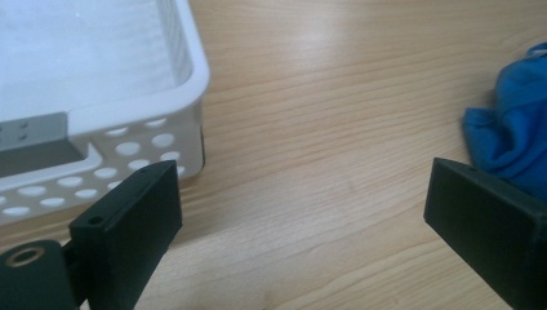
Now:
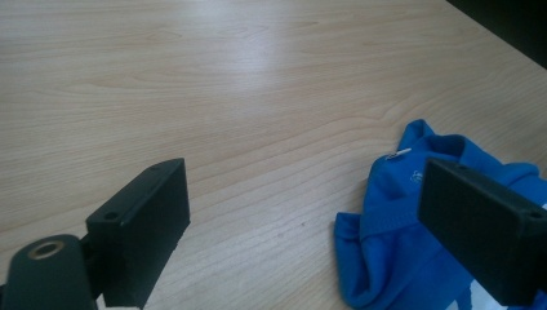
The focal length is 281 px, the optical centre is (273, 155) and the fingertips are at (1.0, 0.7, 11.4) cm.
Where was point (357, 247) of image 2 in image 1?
[490, 129]
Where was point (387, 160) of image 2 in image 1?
[521, 62]
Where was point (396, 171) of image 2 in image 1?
[534, 67]
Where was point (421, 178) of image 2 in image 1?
out of view
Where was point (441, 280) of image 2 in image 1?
out of view
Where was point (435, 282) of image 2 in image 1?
out of view
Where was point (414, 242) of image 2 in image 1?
out of view
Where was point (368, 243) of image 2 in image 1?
[510, 114]
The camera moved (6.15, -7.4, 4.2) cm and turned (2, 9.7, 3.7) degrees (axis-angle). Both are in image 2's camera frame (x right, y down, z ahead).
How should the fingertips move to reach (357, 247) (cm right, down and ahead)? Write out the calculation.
Same point in image 1: (490, 129)
Lens distortion: small
With the camera's turn undone = (490, 129) rotated by (-2, -9.7, -3.7) degrees = (420, 130)
Shift in y = 130 − 247 = -117 px
Pixels from centre = 130 − 155 = -25 px
Depth = (focal length × move down − pixels from centre × move ahead) / shift = (281 × (-7.4) − (-25) × 4.2) / (-117) = (-2079.4 − (-105)) / (-117) = -1974.4 / (-117) = 16.9 cm
Right of the camera = (x − centre x) × depth / focal length = (357 − 273) × 16.9 / 281 = 5.1 cm
Down from the camera = (y − centre y) × depth / focal length = (247 − 155) × 16.9 / 281 = 5.5 cm
Offset = (right, down, depth) − fingertips = (5.1, 5.5, 16.9) − (1.0, 0.7, 11.4) = (4.1, 4.8, 5.5) cm
If I closed now, would that point be between the fingertips? no
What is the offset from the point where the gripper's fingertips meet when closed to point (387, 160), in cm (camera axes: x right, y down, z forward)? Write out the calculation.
Same point in image 1: (521, 62)
Lens distortion: small
With the camera's turn undone = (521, 62) rotated by (-2, -9.7, -3.7) degrees = (440, 71)
Shift in y = 71 − 160 = -89 px
Pixels from centre = 71 − 155 = -84 px
Depth = (focal length × move down − pixels from centre × move ahead) / shift = (281 × (-7.4) − (-84) × 4.2) / (-89) = (-2079.4 − (-352.8)) / (-89) = -1726.6 / (-89) = 19.4 cm
Right of the camera = (x − centre x) × depth / focal length = (387 − 273) × 19.4 / 281 = 7.9 cm
Down from the camera = (y − centre y) × depth / focal length = (160 − 155) × 19.4 / 281 = 0.3 cm
Offset = (right, down, depth) − fingertips = (7.9, 0.3, 19.4) − (1.0, 0.7, 11.4) = (6.9, -0.4, 8.0) cm
If I closed now, would that point be between the fingertips? no
